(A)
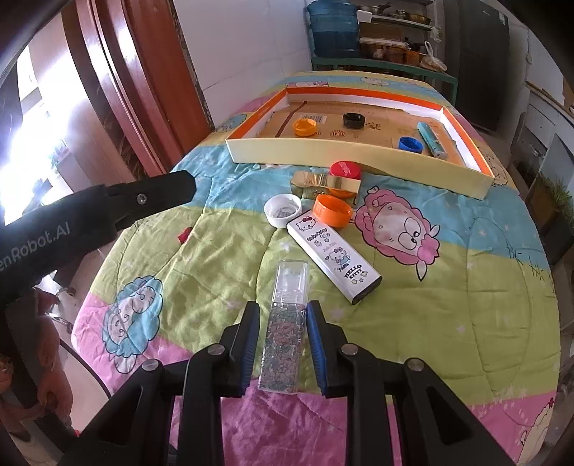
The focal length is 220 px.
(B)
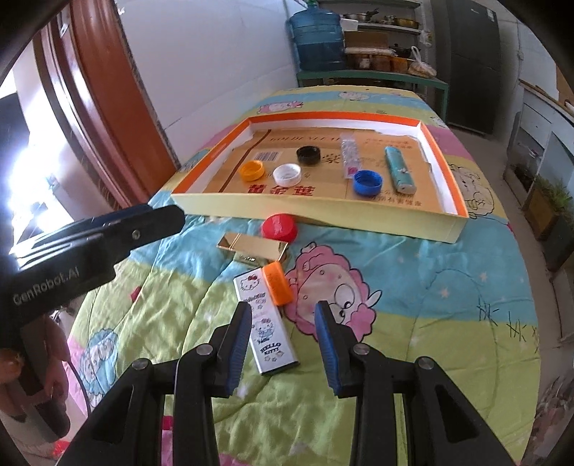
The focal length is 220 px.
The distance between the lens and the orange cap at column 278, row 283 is 0.15 meters.
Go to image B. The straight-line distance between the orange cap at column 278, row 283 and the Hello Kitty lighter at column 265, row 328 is 0.03 meters.
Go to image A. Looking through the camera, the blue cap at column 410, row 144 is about 0.21 meters away.
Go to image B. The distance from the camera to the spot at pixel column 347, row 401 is 0.11 meters.
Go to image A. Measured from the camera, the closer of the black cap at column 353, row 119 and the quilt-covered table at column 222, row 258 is the quilt-covered table.
